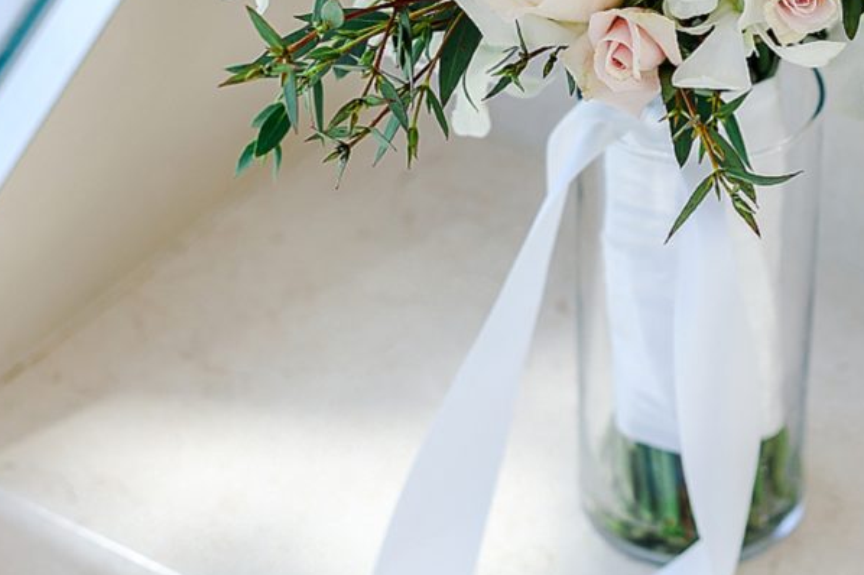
(1) What's the z-distance of the greenery sprig located at x=361, y=55 from the camera in metres? Just the number.
Solution: 1.09
(2) What is the distance between the clear glass vase located at x=648, y=305 and the white satin ribbon located at x=451, y=555, measured point to point in metres? Just the number.
Solution: 0.11
(3) i need the depth for the clear glass vase located at x=648, y=305
(Unit: metres) Just the number.
Solution: 1.23
(4) nearer the camera? the white satin ribbon located at x=451, y=555 or the spot at x=374, y=244
Solution: white satin ribbon located at x=451, y=555
(5) How far back from the lens is the spot at x=242, y=402 in metres? Just the number.
Solution: 1.38
(6) the camera and the spot at x=564, y=535 less than 2 m apart?
Solution: yes
(7) Please verify whether the lens is less than 0.65 m from the spot at x=642, y=347.
Solution: no
(8) What is the true 3D distance from the greenery sprig located at x=361, y=55 to the spot at x=564, y=535 in metres? Just the number.
Solution: 0.29
